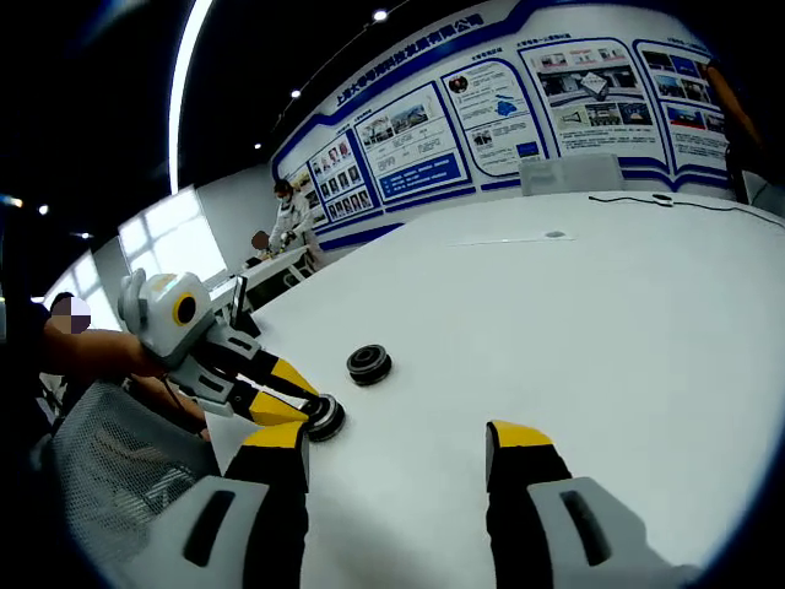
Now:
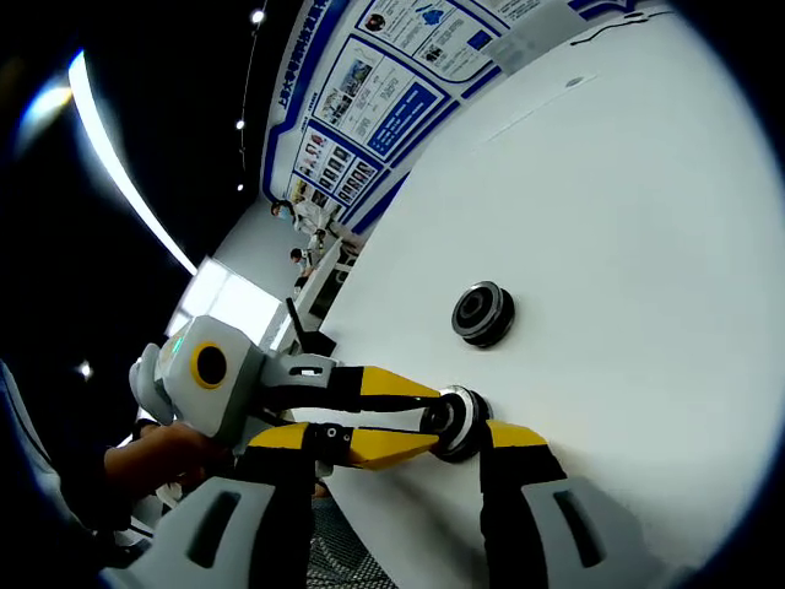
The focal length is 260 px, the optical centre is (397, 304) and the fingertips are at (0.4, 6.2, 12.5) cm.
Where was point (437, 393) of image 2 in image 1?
[317, 394]
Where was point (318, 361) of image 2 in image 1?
[250, 340]
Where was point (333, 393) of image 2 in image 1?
[252, 365]
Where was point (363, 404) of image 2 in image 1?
[269, 381]
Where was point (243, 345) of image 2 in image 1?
[206, 306]
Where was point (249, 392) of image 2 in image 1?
[196, 339]
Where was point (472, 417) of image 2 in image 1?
[330, 415]
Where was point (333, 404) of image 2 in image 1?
[249, 372]
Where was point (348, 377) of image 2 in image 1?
[267, 360]
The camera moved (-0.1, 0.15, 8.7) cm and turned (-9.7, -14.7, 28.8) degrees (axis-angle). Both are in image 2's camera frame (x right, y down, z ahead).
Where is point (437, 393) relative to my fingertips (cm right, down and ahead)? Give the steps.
In image 1: (317, 394)
Lens distortion: too large to triangulate
Depth: about 14.2 cm
Right of the camera: about 2.3 cm
Down from the camera: about 5.1 cm
From the fingertips = (right, down, depth) - fingertips = (2.3, 5.1, 14.2) - (0.4, 6.2, 12.5) = (1.9, -1.1, 1.7) cm
If I closed now, would that point be between the fingertips? no
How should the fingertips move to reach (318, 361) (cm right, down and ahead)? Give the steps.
In image 1: (250, 340)
Lens distortion: too large to triangulate
Depth: about 16.6 cm
Right of the camera: about -5.3 cm
Down from the camera: about 3.8 cm
From the fingertips = (right, down, depth) - fingertips = (-5.3, 3.8, 16.6) - (0.4, 6.2, 12.5) = (-5.7, -2.4, 4.1) cm
If I closed now, would that point be between the fingertips? no
